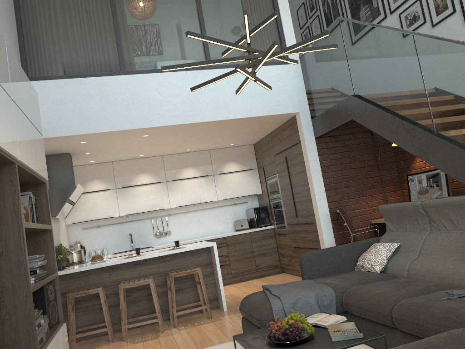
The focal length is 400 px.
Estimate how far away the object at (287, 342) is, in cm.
245.0
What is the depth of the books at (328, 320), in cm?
268.0
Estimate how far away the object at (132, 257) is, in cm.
496.2
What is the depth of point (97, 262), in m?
5.007
